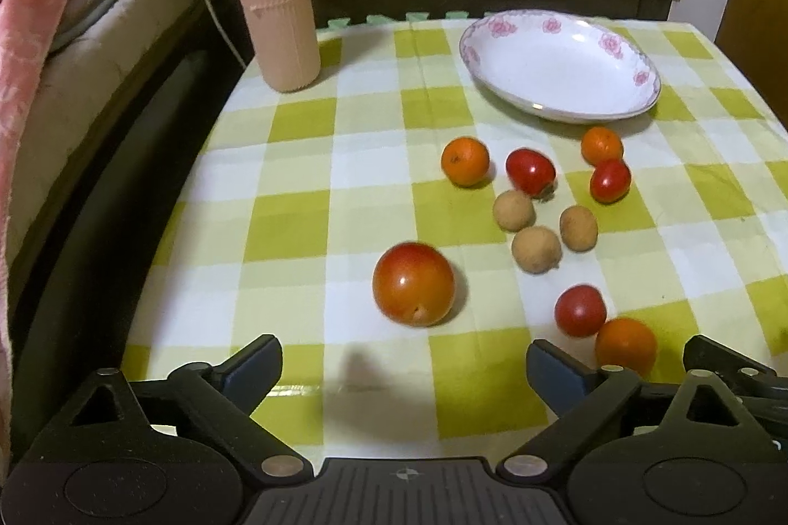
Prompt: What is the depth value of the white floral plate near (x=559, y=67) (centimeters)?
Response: 35.0 cm.

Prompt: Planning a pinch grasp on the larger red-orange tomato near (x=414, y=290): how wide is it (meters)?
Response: 0.041 m.

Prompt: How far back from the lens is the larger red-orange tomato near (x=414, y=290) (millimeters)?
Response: 198 mm.

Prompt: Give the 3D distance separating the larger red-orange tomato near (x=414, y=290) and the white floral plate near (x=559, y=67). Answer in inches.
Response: 11.2 in.

